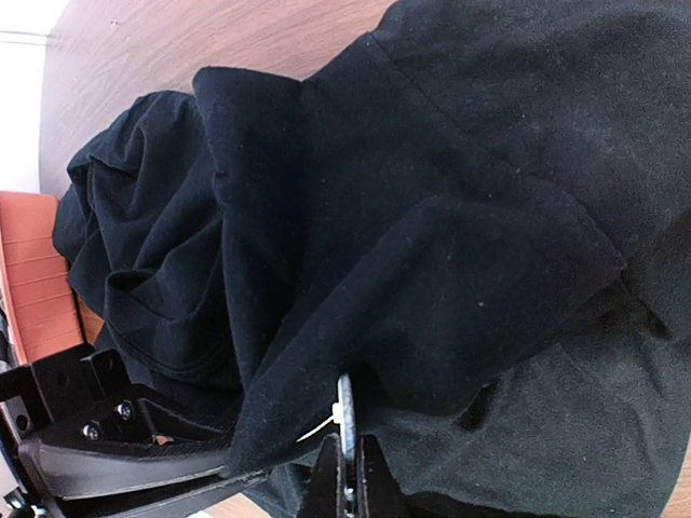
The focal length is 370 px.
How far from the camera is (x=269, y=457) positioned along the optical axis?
97mm

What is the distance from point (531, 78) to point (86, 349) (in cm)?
21.7

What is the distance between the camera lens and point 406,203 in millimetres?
139

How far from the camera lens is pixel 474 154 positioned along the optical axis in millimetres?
126

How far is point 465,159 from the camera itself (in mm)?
128

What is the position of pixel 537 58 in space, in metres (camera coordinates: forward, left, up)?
(0.105, -0.065, 0.069)

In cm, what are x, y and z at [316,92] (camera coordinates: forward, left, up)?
(15.0, 1.5, 7.2)

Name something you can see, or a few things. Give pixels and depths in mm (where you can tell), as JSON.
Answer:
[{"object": "shirt", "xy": [432, 215]}, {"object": "brooch", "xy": [346, 416], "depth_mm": 95}]

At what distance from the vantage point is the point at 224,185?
5.50 inches

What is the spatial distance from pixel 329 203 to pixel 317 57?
0.235 ft

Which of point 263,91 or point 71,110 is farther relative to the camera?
point 71,110

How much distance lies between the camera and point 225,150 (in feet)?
0.46

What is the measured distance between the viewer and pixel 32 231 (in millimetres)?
335

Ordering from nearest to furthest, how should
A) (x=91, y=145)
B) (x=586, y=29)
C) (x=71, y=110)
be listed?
(x=586, y=29)
(x=91, y=145)
(x=71, y=110)

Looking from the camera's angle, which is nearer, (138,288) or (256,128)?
(256,128)

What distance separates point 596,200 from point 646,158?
2.4 centimetres

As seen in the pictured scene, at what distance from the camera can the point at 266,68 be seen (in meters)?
0.17

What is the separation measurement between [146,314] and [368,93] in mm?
155
